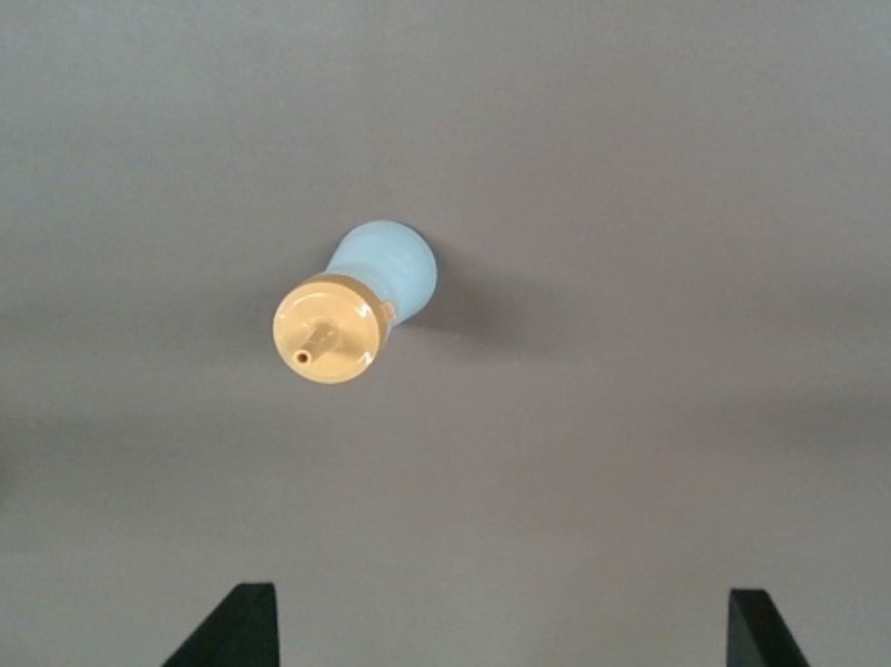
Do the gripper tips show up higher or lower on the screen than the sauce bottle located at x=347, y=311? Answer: lower
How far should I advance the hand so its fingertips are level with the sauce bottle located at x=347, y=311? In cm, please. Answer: ~21.9 cm
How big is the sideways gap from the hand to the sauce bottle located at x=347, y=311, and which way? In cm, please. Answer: 9.1 cm left
